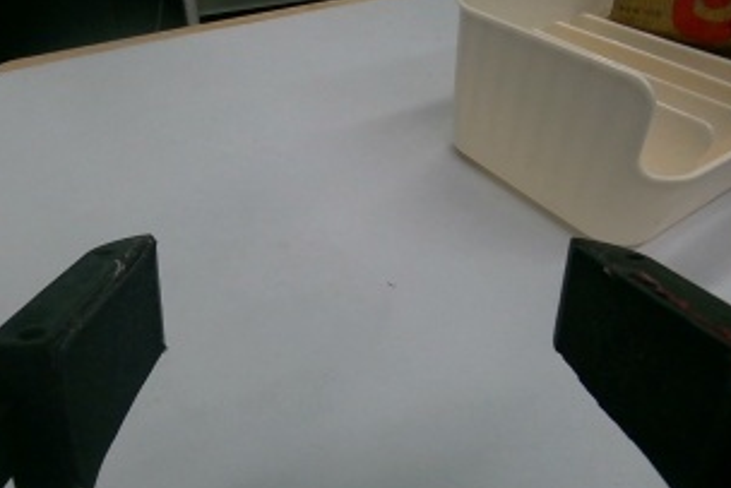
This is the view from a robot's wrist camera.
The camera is 185 mm above the tabletop.
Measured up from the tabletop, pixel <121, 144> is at 0 mm.
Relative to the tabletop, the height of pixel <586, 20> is 61 mm.
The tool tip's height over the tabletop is 103 mm.
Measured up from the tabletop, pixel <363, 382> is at 0 mm.
